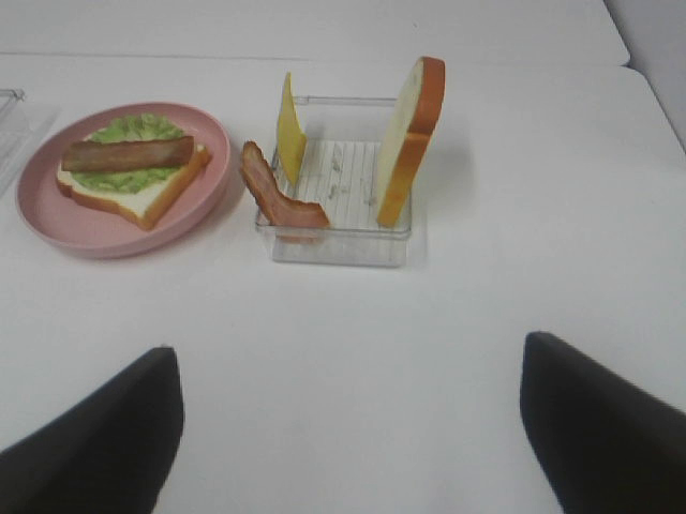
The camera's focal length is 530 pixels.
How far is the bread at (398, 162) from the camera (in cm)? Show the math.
Real size ≈ 14.8 cm
Opposite edges: (378, 222), (434, 58)
Apparent size = √((434 − 378)² + (222 − 58)²) = 173 px
Distance from the camera = focal length × real size / apparent size = 530 × 14.8 / 173 = 45.3 cm
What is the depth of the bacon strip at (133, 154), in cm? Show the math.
Real size ≈ 12.7 cm
Opposite edges: (62, 158), (192, 151)
Apparent size = √((192 − 62)² + (158 − 151)²) = 130 px
Distance from the camera = focal length × real size / apparent size = 530 × 12.7 / 130 = 51.8 cm
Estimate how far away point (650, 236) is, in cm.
48.5
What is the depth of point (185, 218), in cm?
48.7
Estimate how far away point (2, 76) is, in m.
0.704
